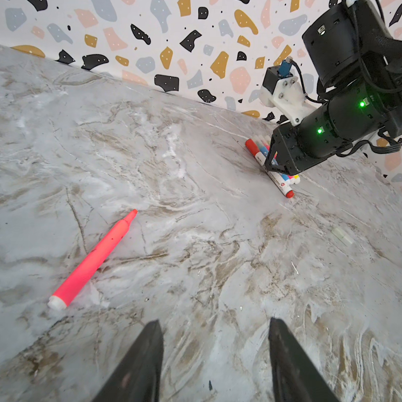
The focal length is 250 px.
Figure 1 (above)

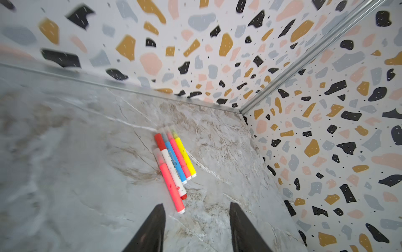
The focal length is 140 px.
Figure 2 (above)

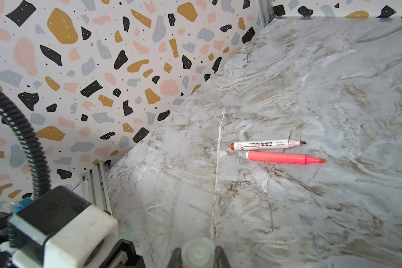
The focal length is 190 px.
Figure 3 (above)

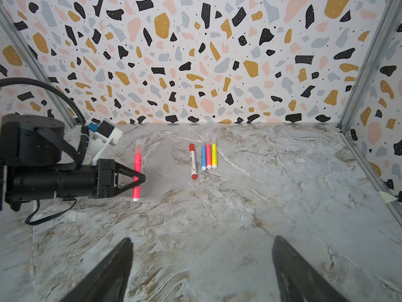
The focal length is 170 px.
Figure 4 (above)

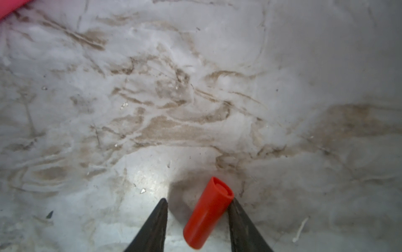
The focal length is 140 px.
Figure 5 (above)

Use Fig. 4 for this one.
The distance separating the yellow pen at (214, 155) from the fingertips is 442 mm.
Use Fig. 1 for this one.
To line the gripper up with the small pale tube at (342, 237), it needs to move 225 mm to the right.
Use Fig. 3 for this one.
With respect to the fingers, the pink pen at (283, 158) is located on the right.
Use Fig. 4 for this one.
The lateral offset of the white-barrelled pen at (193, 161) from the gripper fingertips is 25 mm to the left.
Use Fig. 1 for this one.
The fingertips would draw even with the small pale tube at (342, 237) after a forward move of 299 mm.
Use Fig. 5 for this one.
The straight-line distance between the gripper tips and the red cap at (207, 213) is 10 mm.
